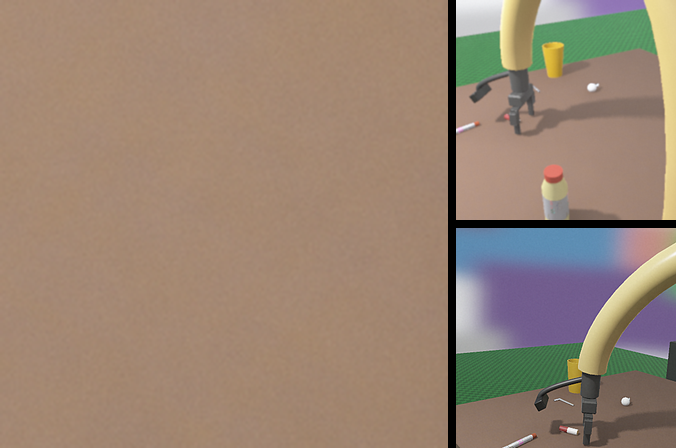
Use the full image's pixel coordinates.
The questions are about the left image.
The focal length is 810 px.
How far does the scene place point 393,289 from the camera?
0.10 metres

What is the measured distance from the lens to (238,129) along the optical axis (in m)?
0.09

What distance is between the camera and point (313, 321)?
0.10 m

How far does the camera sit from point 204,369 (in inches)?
4.31
